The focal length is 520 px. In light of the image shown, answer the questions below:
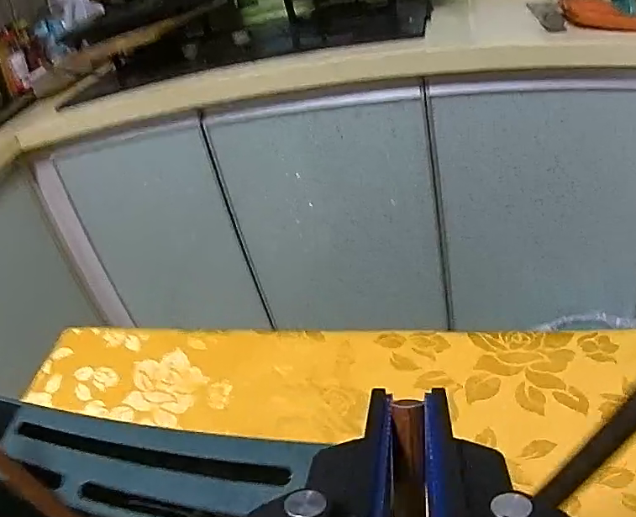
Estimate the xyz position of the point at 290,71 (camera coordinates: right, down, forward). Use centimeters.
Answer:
(-4.8, -28.0, 74.6)

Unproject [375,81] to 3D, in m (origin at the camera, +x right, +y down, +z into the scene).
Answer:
(0.080, -0.262, 0.734)

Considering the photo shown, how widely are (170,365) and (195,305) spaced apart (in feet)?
2.263

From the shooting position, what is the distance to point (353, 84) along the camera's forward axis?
0.743m

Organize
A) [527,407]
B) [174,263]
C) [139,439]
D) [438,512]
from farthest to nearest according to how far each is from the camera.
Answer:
[174,263] → [527,407] → [139,439] → [438,512]

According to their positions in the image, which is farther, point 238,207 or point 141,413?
point 238,207

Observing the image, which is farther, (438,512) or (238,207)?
(238,207)

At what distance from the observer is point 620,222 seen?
30.28 inches

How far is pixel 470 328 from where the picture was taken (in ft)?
3.230

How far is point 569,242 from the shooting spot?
817 millimetres

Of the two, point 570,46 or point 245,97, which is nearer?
point 570,46

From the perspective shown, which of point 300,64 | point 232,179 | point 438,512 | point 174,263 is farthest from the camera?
point 174,263

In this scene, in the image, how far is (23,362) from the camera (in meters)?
0.932

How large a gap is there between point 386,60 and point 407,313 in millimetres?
493

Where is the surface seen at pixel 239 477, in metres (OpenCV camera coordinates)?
(-0.025, 0.063, 0.141)

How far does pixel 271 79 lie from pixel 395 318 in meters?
0.512

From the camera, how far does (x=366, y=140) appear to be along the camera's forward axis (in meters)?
0.789

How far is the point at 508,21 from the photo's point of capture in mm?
773

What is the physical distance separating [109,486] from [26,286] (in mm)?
983

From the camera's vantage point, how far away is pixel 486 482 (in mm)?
85

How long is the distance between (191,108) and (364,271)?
0.425 meters

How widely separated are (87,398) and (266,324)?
2.232 feet

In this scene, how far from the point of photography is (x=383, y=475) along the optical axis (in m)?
0.089
